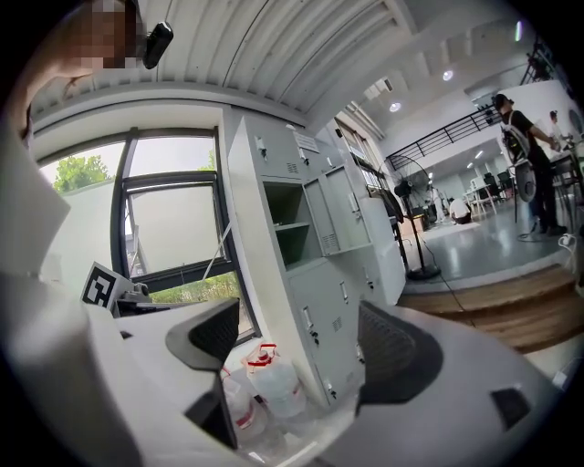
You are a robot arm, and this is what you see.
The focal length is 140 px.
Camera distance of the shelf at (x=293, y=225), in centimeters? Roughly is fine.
71 cm.
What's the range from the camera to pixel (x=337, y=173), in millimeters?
658 mm.
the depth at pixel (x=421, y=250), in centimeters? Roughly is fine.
124 cm.
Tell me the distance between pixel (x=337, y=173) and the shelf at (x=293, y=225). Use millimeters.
353 mm.
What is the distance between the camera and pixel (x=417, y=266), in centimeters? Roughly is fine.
142 cm.
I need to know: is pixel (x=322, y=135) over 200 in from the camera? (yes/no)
No.
